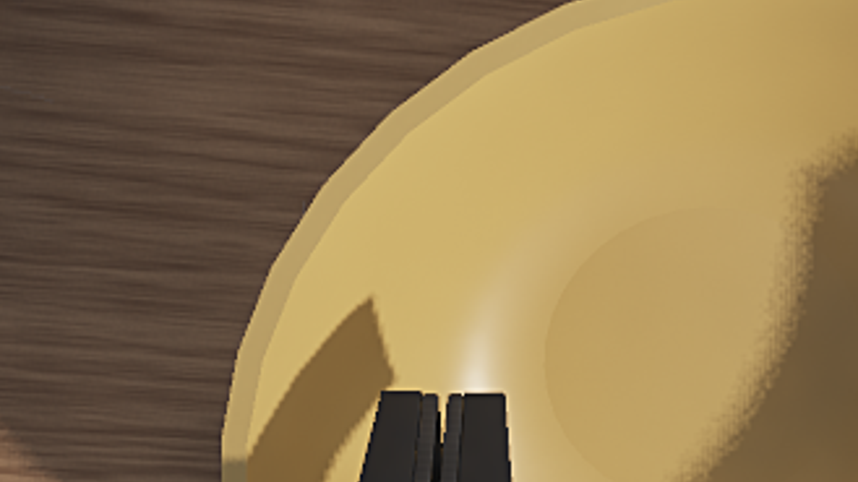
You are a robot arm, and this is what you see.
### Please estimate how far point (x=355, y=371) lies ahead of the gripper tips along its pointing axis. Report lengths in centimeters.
1.0 cm

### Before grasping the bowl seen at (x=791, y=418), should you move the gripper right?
Yes

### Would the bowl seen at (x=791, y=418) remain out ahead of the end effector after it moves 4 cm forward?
No

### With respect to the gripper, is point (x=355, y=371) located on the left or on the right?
Left

